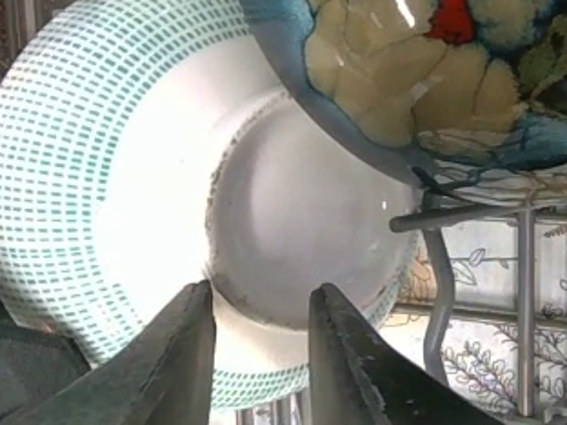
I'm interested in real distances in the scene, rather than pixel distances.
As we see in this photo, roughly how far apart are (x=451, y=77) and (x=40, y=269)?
0.096 m

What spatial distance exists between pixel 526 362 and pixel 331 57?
0.129 meters

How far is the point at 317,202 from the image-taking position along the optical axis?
16.0cm

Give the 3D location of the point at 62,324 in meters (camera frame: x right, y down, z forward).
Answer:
(-0.047, 0.024, 0.166)

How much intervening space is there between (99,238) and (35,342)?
2.4 centimetres

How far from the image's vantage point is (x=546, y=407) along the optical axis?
0.220 metres

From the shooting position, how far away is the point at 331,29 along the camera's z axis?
0.120 meters

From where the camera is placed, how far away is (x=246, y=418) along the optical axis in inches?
10.99

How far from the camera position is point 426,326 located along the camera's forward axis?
0.775 ft

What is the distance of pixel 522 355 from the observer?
0.712ft

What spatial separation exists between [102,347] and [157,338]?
60mm

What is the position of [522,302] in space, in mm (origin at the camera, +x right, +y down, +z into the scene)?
(65, 24, 215)

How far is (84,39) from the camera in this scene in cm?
16.9

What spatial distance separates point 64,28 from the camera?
0.565ft

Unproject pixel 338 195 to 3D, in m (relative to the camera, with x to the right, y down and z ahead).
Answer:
(0.011, -0.004, 0.161)

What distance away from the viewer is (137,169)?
15.9 centimetres

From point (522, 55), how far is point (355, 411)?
5.4 centimetres

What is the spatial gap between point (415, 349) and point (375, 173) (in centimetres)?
9.3
